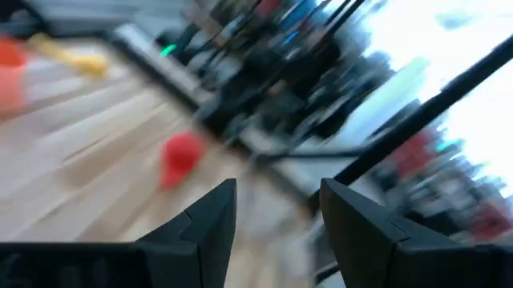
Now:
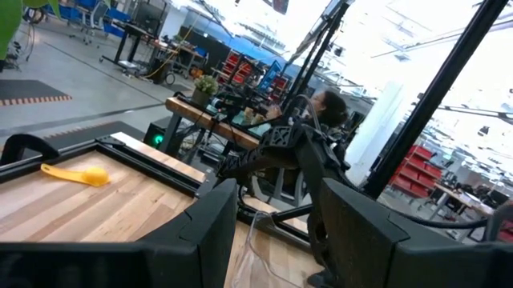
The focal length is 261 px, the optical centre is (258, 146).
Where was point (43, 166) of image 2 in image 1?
[36, 37]
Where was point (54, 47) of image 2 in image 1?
out of view
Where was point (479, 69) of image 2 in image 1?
out of view
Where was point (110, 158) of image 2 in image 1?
[113, 50]
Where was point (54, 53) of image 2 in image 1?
out of view
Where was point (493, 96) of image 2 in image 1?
out of view
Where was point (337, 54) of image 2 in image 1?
[382, 5]
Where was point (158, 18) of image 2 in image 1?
out of view
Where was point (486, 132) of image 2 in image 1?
hidden
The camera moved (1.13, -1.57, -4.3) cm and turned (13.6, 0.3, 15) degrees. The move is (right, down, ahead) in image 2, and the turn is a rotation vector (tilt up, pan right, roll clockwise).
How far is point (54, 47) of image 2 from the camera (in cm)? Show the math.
Same point in image 1: out of view, so can't triangulate
Depth by eye: about 478.7 cm
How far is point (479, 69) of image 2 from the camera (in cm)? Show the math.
Same point in image 1: out of view, so can't triangulate
Depth by eye: about 399.9 cm
